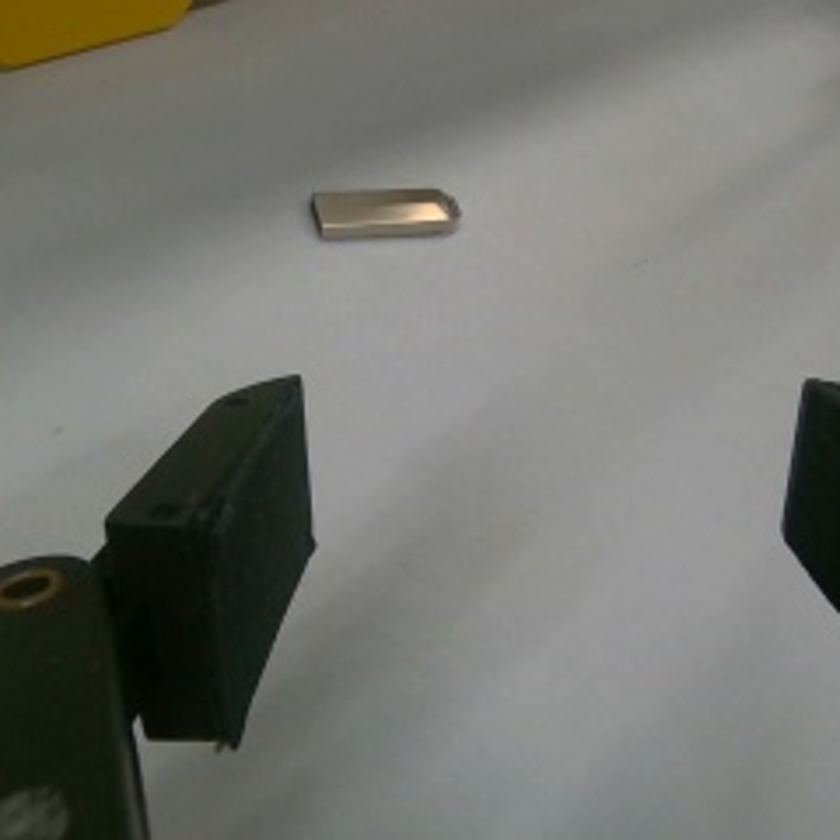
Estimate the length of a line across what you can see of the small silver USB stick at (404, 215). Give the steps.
True span ≈ 3.8 cm
Opposite edges: (313, 215), (460, 215)
Span in pixels = 460 - 313 = 147 px
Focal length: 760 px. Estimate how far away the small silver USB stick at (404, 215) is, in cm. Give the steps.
Distance = focal length · true span / span in pixels = 760 · 3.8 / 147 = 19.6 cm
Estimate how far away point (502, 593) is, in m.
0.15
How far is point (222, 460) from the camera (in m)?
0.08
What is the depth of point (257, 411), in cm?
8.9
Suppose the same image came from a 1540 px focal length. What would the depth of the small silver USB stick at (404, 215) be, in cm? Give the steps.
Distance = focal length · true span / span in pixels = 1540 · 3.8 / 147 = 39.8 cm
